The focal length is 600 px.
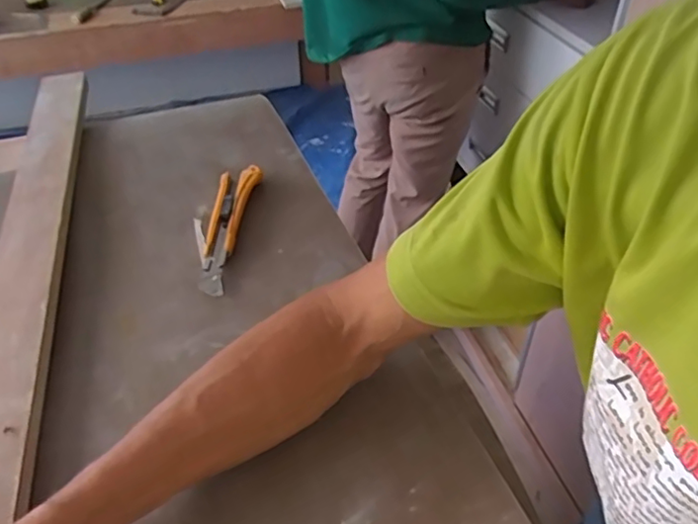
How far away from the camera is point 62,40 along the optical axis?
2095 mm

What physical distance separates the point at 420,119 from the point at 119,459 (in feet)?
3.37

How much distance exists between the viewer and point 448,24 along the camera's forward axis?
1126 mm

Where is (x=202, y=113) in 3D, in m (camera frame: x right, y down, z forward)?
(-0.187, -0.190, 0.763)

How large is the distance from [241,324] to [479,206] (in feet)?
0.86

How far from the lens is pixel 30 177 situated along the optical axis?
25.41 inches

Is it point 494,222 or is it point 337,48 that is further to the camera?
point 337,48

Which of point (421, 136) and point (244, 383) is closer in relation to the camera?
point (244, 383)

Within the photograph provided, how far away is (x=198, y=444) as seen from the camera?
353 millimetres

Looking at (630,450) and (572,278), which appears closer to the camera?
(630,450)

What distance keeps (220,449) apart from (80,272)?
0.884ft

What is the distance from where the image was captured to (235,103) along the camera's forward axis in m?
0.79

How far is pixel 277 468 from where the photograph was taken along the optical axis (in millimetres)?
398

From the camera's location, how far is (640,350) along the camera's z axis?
9.97 inches

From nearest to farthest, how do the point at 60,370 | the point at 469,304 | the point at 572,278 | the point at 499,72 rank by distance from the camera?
1. the point at 572,278
2. the point at 469,304
3. the point at 60,370
4. the point at 499,72

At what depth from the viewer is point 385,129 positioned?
1.39 meters

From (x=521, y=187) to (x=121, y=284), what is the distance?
1.241ft

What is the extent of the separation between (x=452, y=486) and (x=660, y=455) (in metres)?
0.17

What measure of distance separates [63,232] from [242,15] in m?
1.80

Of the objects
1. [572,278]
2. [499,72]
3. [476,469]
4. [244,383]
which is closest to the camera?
[572,278]

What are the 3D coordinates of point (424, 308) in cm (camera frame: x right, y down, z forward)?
(4.3, 2.7, 34.2)

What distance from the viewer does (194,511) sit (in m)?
0.38

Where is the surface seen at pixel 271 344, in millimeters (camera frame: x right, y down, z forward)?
(-50, 53, 384)
